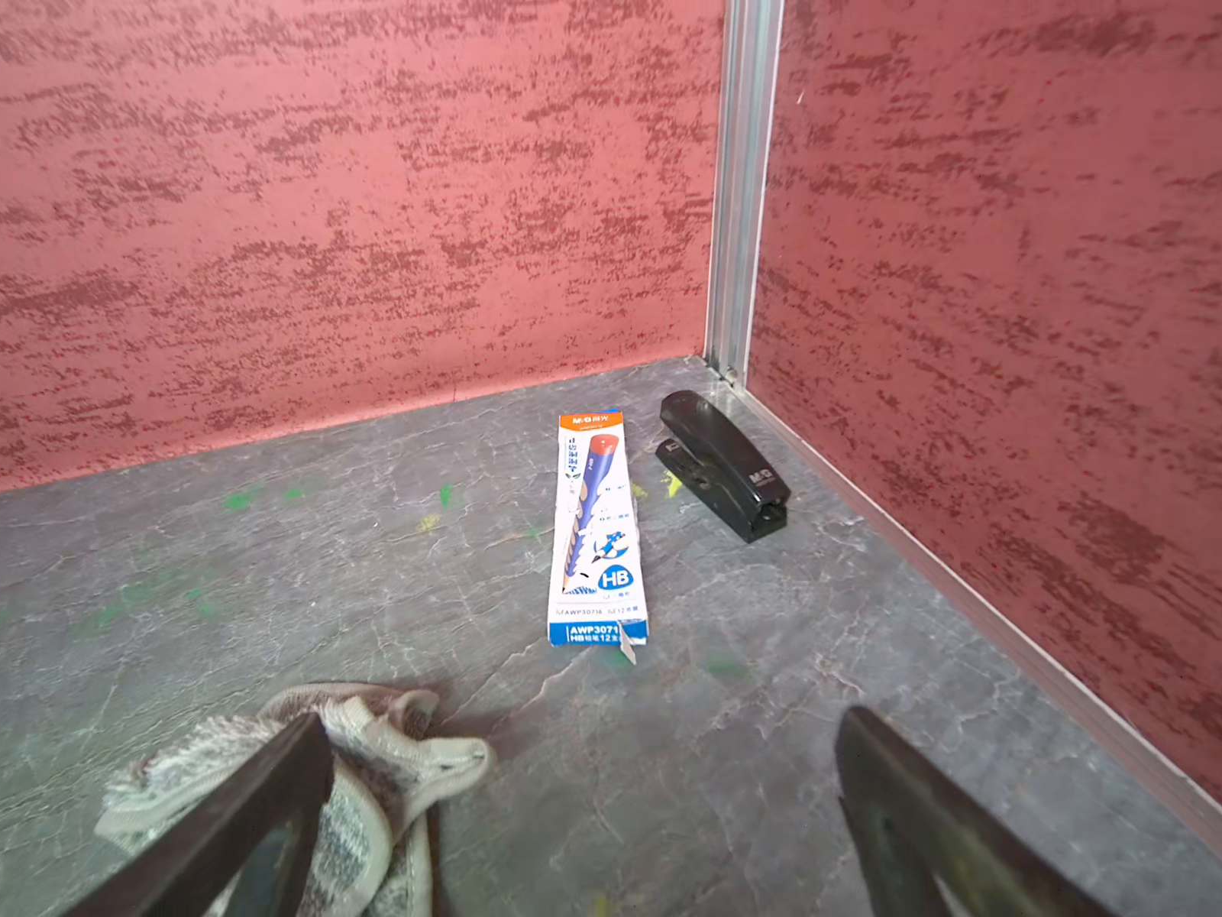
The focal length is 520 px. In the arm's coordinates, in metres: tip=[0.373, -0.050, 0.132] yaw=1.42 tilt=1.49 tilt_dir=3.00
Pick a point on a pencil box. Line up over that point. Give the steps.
Pencil box: pixel (596, 532)
Where the gripper would land: below the picture
Error right in the picture ≈ -0.001 m
Error up in the picture ≈ 0.182 m
Picture right, in the arm's axes = (cos(yaw), sin(yaw)) = (cos(1.42), sin(1.42)) = (0.150, 0.989)
Picture up, in the arm's axes = (-sin(yaw), cos(yaw)) = (-0.989, 0.150)
Move = error right × picture right + error up × picture up = -0.001 × (0.150, 0.989) + 0.182 × (-0.989, 0.150) = (-0.180, 0.026) m
Target = tip + move = (0.373, -0.050) + (-0.180, 0.026) = (0.193, -0.024) m
Distance to move = √((-0.180)² + 0.026²) = 0.182 m
Lined up already (within 0.02 m)? 0.182 ≥ 0.02, so no
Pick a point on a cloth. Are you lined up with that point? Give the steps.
Cloth: pixel (363, 785)
Where the gripper would land: below the picture
Error right in the picture ≈ -0.086 m
Error up in the picture ≈ 0.042 m
Picture right, in the arm's axes = (cos(yaw), sin(yaw)) = (cos(1.42), sin(1.42)) = (0.150, 0.989)
Picture up, in the arm's axes = (-sin(yaw), cos(yaw)) = (-0.989, 0.150)
Move = error right × picture right + error up × picture up = -0.086 × (0.150, 0.989) + 0.042 × (-0.989, 0.150) = (-0.054, -0.079) m
Target = tip + move = (0.373, -0.050) + (-0.054, -0.079) = (0.319, -0.129) m
Distance to move = √((-0.054)² + (-0.079)²) = 0.096 m
Lined up (within 0.02 m)? 0.096 ≥ 0.02, so no
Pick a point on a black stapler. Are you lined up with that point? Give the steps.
Black stapler: pixel (723, 464)
Where the gripper would land: below the picture
Error right in the picture ≈ 0.081 m
Error up in the picture ≈ 0.216 m
Picture right, in the arm's axes = (cos(yaw), sin(yaw)) = (cos(1.42), sin(1.42)) = (0.150, 0.989)
Picture up, in the arm's axes = (-sin(yaw), cos(yaw)) = (-0.989, 0.150)
Move = error right × picture right + error up × picture up = 0.081 × (0.150, 0.989) + 0.216 × (-0.989, 0.150) = (-0.201, 0.113) m
Target = tip + move = (0.373, -0.050) + (-0.201, 0.113) = (0.172, 0.063) m
Distance to move = √((-0.201)² + 0.113²) = 0.231 m
Lined up (within 0.02 m)? 0.231 ≥ 0.02, so no
